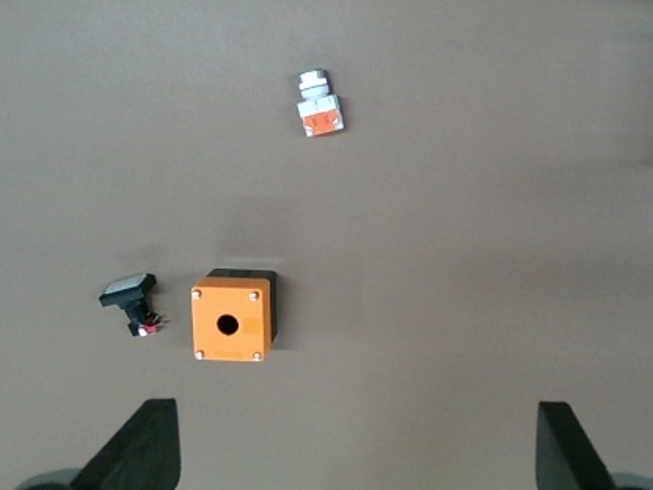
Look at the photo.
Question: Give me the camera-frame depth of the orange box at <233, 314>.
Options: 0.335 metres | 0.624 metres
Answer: 0.624 metres

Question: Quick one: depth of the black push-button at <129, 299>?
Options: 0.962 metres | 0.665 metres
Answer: 0.665 metres

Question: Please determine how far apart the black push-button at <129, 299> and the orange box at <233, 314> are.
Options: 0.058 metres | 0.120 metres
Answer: 0.120 metres

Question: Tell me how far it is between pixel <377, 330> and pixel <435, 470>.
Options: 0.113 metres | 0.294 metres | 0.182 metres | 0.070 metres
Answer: 0.182 metres

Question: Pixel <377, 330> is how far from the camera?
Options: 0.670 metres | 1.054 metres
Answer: 0.670 metres

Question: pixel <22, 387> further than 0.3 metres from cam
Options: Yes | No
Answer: Yes

